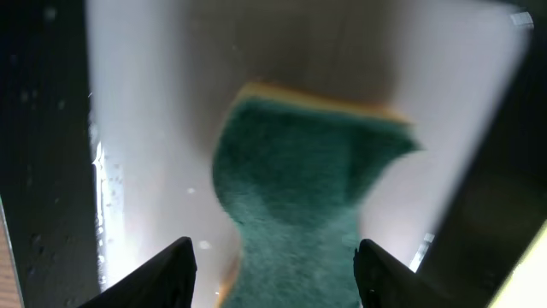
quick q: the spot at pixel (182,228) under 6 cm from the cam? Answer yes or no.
no

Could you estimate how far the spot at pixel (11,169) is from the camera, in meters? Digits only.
0.099

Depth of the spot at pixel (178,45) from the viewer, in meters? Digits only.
0.107

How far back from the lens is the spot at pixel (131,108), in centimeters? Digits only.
11.6

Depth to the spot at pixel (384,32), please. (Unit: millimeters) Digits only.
107

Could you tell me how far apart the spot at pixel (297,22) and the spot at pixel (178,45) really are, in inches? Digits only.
1.9

